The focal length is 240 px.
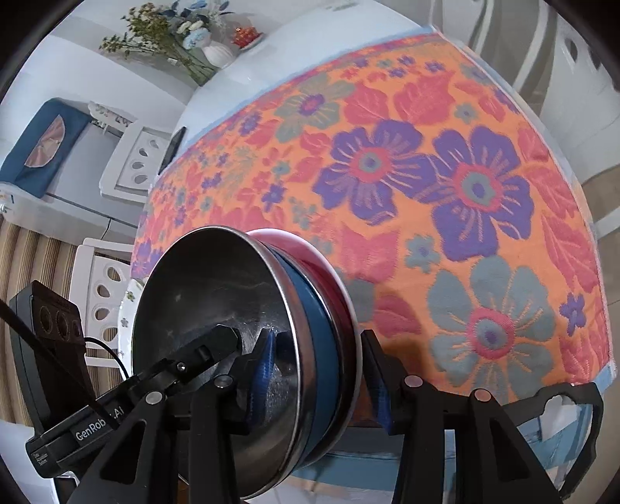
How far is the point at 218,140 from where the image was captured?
14.13 inches

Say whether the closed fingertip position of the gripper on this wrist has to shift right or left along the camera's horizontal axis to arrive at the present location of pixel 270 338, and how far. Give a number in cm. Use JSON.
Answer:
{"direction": "left", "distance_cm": 2.1}

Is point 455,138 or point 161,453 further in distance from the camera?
point 455,138

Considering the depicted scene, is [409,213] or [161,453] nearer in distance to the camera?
[161,453]

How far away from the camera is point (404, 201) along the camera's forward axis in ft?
0.552

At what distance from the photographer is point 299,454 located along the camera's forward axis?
68mm

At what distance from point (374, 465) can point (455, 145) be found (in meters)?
0.266

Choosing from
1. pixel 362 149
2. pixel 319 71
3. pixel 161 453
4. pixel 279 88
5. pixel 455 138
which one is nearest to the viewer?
pixel 161 453

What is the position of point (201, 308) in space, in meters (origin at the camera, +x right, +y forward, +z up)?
(-0.069, 0.136, -0.020)

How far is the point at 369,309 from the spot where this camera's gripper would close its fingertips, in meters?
0.056

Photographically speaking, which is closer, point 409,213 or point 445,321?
point 445,321

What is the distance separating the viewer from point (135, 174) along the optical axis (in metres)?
0.586

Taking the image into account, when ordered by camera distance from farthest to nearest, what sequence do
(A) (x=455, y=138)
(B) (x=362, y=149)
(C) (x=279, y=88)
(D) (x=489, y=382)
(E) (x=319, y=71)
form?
(C) (x=279, y=88) > (E) (x=319, y=71) > (B) (x=362, y=149) > (A) (x=455, y=138) > (D) (x=489, y=382)

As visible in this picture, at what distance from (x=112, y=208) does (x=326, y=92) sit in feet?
3.924

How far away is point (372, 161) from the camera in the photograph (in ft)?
0.626

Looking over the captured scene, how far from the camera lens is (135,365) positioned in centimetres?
10.8

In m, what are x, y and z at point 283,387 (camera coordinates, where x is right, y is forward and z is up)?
(-0.016, 0.121, -0.062)

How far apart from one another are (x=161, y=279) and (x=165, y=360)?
47mm

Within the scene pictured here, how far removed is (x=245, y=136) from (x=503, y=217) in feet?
1.148

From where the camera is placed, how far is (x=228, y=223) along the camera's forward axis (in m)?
0.275

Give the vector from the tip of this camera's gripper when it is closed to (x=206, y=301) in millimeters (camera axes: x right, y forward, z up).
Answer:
(-66, 6, 20)

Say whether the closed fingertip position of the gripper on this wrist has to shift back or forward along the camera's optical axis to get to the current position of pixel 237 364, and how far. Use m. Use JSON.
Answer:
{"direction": "back", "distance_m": 0.040}

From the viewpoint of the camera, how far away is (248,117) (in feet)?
1.080

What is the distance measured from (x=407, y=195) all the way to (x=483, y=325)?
110mm

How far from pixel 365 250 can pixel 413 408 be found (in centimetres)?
13.0

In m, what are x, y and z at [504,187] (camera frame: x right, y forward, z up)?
(0.143, 0.126, 0.066)

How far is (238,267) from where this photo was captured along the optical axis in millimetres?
126
